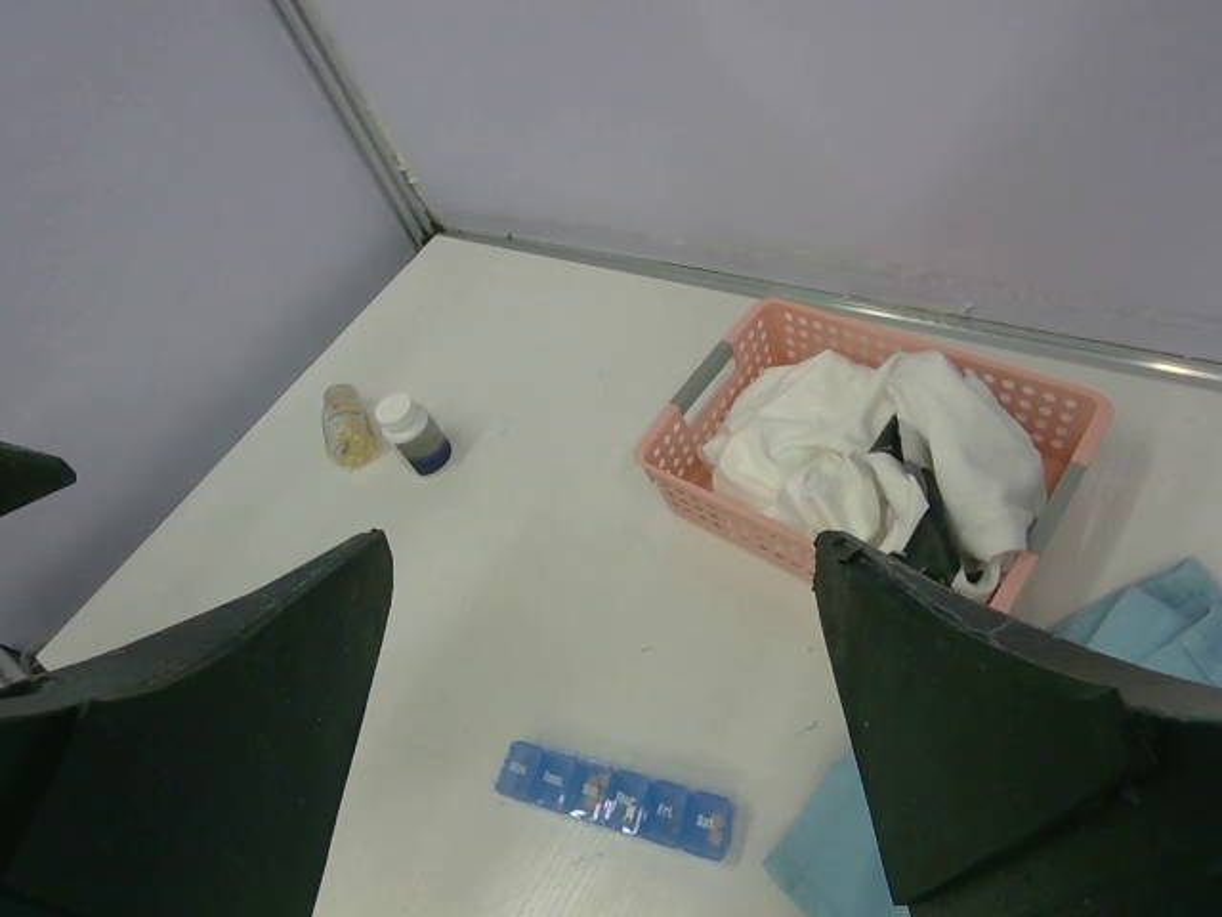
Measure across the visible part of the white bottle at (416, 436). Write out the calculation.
True size ≈ 9.1 cm
Edges: (384, 398), (442, 467)
Size in pixels = sqrt((442 - 384)^2 + (467 - 398)^2) = 90 px
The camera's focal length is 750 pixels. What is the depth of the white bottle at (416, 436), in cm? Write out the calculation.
Depth = focal length * true size / size in pixels = 750 * 9.1 / 90 = 75.8 cm
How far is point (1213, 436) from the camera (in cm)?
57.1
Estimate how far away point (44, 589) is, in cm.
82.9
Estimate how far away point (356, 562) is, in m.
0.130
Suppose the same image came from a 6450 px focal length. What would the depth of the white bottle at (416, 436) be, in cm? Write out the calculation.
Depth = focal length * true size / size in pixels = 6450 * 9.1 / 90 = 652.2 cm
